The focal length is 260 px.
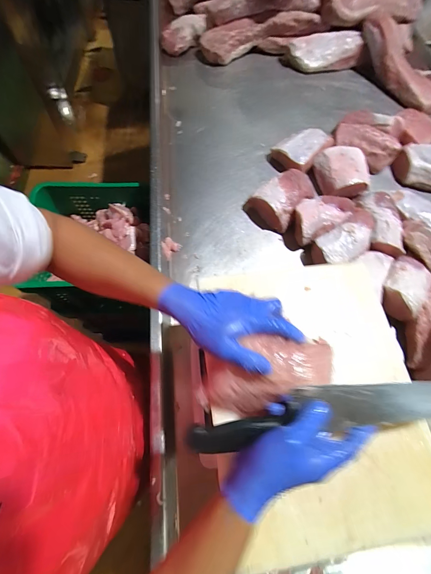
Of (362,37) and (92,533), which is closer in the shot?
(92,533)

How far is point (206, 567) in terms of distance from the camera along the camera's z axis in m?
0.251

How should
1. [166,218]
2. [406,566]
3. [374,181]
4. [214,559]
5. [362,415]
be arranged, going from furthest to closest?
[374,181] > [166,218] > [406,566] > [362,415] > [214,559]

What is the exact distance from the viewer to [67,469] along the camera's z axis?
0.752 feet

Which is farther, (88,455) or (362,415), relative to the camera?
(362,415)

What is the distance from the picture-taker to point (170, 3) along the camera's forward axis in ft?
3.321

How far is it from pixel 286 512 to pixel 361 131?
3.018ft

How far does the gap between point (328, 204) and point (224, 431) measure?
56.1 centimetres

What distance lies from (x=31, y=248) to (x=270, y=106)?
2.995 ft

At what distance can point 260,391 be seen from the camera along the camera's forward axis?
1.067 feet

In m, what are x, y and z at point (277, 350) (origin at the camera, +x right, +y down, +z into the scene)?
(0.078, 0.080, 0.331)

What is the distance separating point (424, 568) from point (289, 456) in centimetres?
43.5

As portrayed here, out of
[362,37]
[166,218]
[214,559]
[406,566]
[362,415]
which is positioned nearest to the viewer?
[214,559]

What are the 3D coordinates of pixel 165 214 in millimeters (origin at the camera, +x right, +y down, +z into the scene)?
(-130, -190, 685)

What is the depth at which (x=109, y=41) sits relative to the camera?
78.81 inches

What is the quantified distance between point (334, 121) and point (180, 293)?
895mm

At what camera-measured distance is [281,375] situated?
12.48 inches

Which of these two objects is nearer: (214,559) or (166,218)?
(214,559)

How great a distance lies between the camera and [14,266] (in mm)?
285

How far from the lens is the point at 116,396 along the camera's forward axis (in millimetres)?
371

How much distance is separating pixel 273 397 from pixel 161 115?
885 mm

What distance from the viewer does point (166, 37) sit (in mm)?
928

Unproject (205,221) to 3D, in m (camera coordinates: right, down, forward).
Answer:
(-0.026, -0.175, 0.698)
